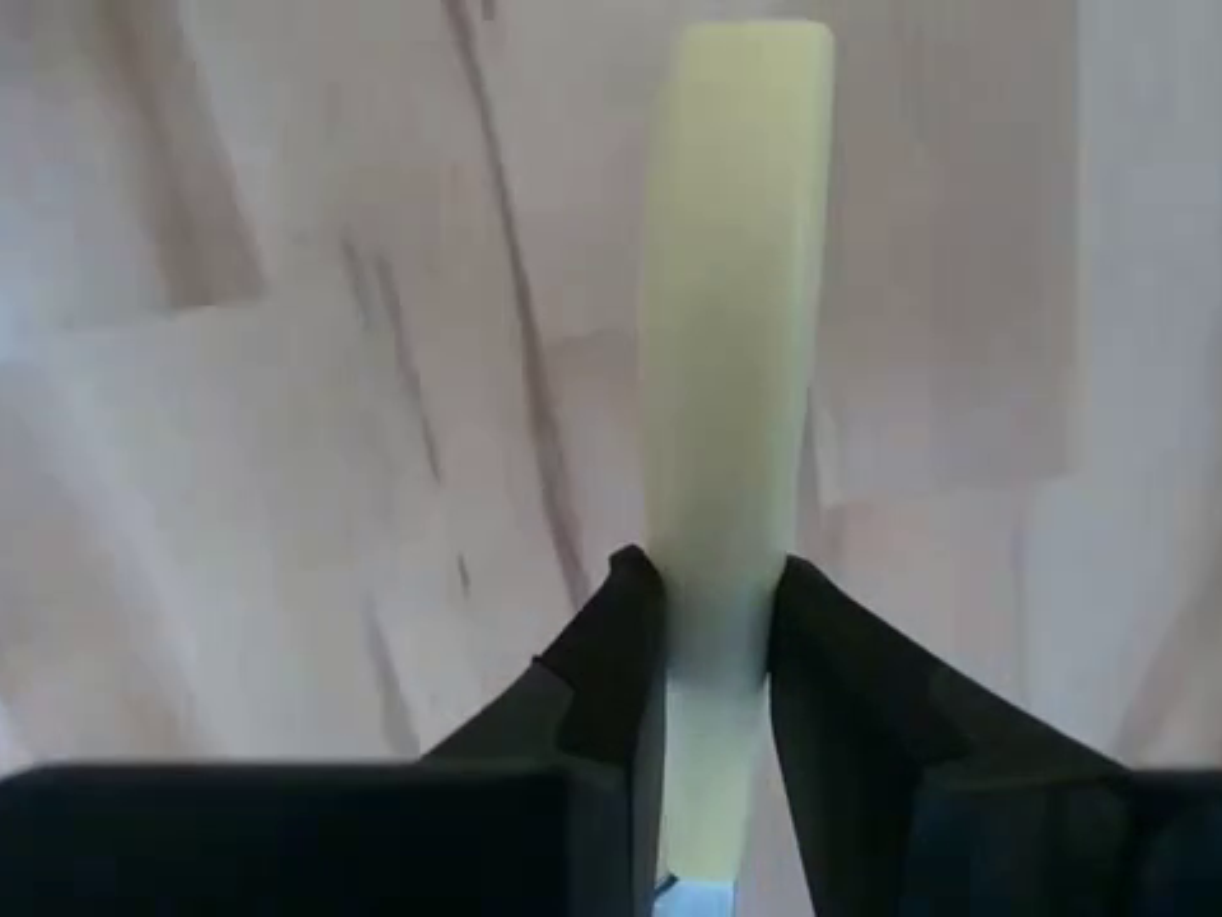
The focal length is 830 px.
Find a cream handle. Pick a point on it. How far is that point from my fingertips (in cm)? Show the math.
Where the fingertips would meet: pixel (720, 597), depth ≈ 10.9 cm
Cream handle: pixel (742, 128), depth ≈ 8.7 cm
Forward = object depth - fingertip depth = 8.7 - 10.9 = -2.2 cm
Right of the fingertips ≈ 0.0 cm
Down from the fingertips ≈ -5.3 cm
Distance = sqrt(forward^2 + right^2 + down^2) = sqrt((-2.2)^2 + 0.0^2 + (-5.3)^2) = 5.7 cm
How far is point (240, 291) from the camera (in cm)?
14.1
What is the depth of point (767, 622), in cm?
9.6
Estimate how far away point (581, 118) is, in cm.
12.8
